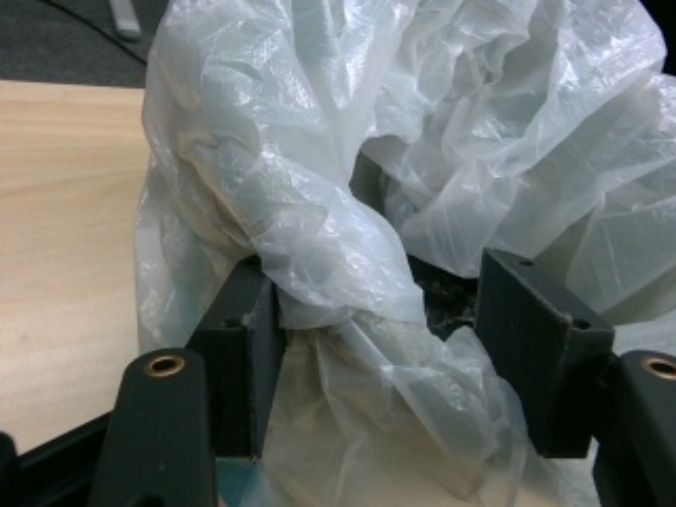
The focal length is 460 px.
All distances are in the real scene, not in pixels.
Q1. Measure how far pixel (336, 377) and pixel (193, 271) are from each other. No need to be exact.
A1. 6 cm

Q2. Which is nearer to us in this shot, pixel (115, 292) or the bag at (349, 265)?
A2. the bag at (349, 265)

Q3. Report the depth value at pixel (284, 212). No need to be exact.
A3. 9 cm

Q4. Could you estimate how far pixel (543, 381) is from the camera? No need to be exact.
A4. 8 cm

